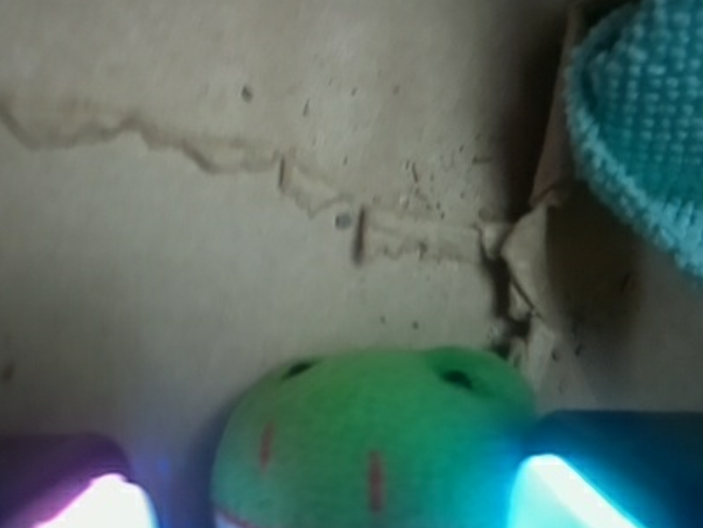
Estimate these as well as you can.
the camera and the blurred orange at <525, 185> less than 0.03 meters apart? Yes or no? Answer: I don't see any blurred orange in this image.
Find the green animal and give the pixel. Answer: <369, 500>
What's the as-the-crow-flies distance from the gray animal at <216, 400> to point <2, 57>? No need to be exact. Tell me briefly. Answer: I can't spot any gray animal.
